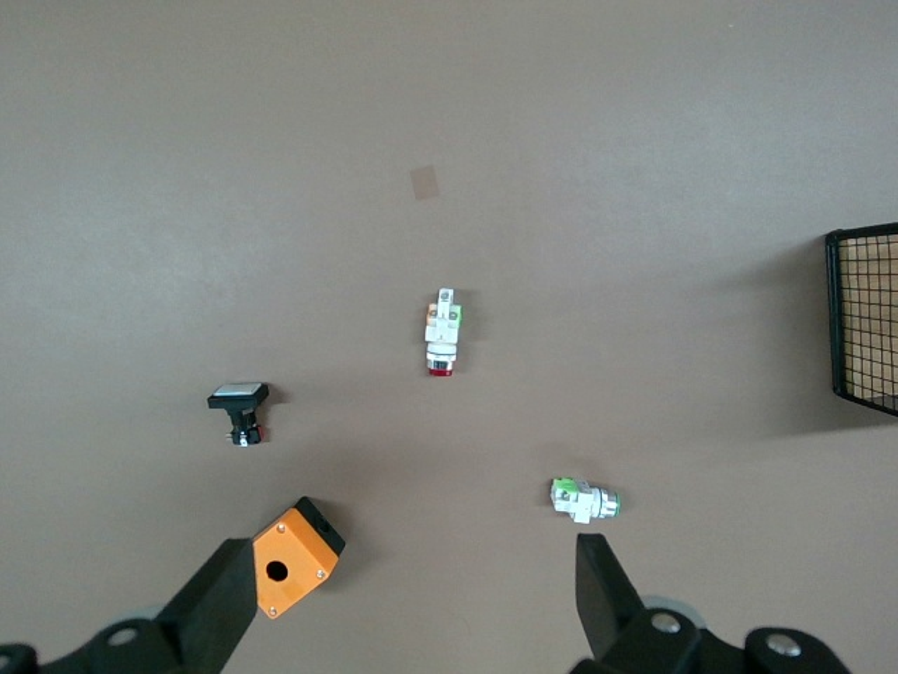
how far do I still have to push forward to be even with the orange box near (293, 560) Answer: ~33.5 centimetres
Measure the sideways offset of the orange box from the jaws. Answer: left by 14.2 centimetres
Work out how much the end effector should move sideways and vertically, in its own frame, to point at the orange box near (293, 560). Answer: left by 14.2 centimetres / down by 17.5 centimetres
